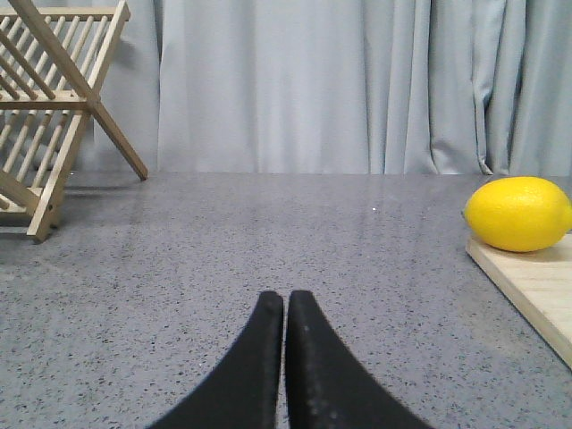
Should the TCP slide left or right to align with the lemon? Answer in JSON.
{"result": "right"}
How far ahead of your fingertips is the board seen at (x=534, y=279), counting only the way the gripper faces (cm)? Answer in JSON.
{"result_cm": 20.2}
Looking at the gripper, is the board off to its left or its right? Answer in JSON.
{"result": "right"}
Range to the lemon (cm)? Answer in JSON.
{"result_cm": 37.0}
